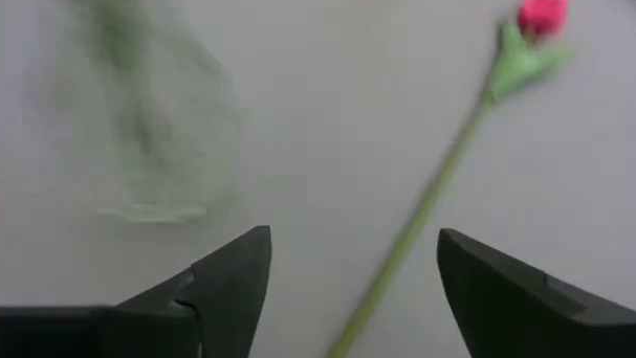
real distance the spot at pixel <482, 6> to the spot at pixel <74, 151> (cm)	32.8
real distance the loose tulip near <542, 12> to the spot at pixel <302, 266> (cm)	29.1
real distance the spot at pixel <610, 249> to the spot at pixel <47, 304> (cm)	29.6
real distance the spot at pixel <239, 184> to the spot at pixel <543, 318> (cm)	13.5
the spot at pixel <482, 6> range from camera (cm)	30.1
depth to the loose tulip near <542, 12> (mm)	277
